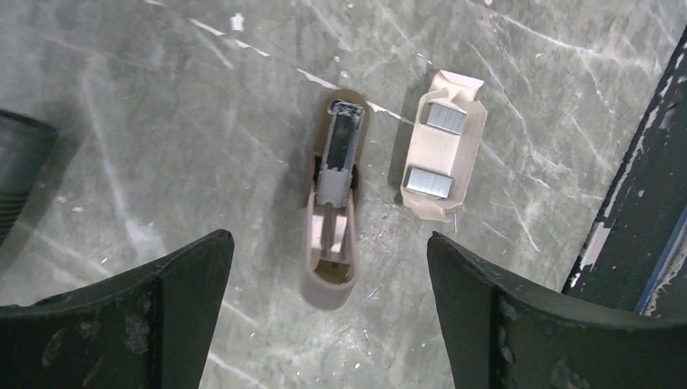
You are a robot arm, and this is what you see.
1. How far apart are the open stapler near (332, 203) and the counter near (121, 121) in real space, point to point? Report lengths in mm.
114
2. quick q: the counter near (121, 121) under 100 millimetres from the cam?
no
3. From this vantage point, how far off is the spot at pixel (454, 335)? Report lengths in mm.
110
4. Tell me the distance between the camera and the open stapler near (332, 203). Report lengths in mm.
179
